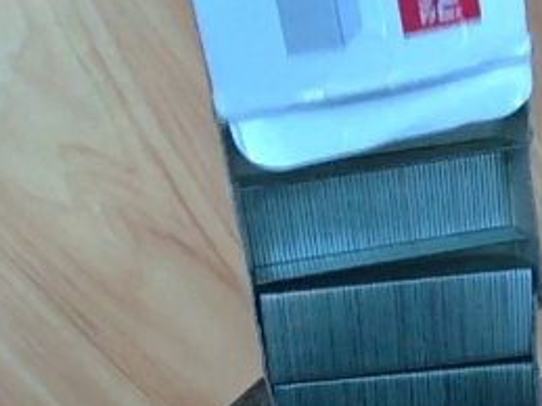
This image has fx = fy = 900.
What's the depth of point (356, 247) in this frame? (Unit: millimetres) 113
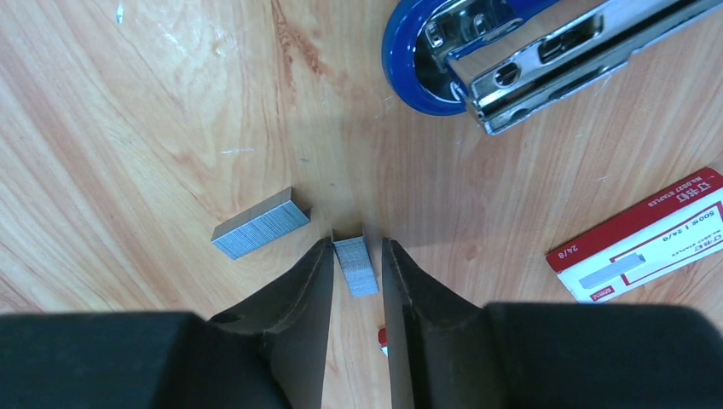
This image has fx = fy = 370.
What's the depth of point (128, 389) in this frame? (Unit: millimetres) 30
